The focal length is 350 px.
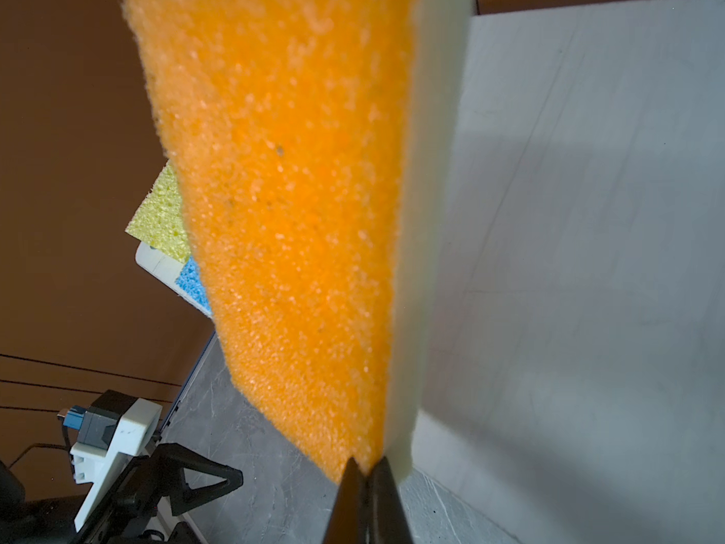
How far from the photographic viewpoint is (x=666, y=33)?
5.27 inches

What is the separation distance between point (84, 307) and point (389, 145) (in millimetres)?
693

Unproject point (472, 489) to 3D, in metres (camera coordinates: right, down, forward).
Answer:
(0.035, 0.064, 0.107)

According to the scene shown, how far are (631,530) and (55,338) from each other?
725 millimetres

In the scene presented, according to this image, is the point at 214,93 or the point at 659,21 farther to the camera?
the point at 659,21

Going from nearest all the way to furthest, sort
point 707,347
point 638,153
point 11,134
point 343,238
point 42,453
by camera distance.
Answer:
1. point 343,238
2. point 707,347
3. point 638,153
4. point 11,134
5. point 42,453

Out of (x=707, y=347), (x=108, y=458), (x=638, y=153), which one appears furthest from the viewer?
(x=108, y=458)

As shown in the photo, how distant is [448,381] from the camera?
4.81 inches

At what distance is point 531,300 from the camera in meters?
0.120

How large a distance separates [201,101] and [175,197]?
0.174 metres

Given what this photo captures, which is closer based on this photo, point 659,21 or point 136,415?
point 659,21

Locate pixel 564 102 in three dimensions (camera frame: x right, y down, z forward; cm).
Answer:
(8.4, -6.6, 14.2)

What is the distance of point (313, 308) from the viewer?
0.262ft

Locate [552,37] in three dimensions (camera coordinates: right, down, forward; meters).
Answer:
(0.087, -0.101, 0.158)

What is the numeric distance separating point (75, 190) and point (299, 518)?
55.0cm

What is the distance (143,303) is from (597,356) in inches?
28.02

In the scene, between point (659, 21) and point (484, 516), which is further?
point (659, 21)

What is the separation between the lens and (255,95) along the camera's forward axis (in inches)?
2.53

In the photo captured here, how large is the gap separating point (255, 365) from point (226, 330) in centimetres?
1.7

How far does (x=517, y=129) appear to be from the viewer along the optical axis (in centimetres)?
14.7

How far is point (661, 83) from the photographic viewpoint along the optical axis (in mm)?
127

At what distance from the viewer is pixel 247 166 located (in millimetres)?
75

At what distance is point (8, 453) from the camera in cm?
55.1
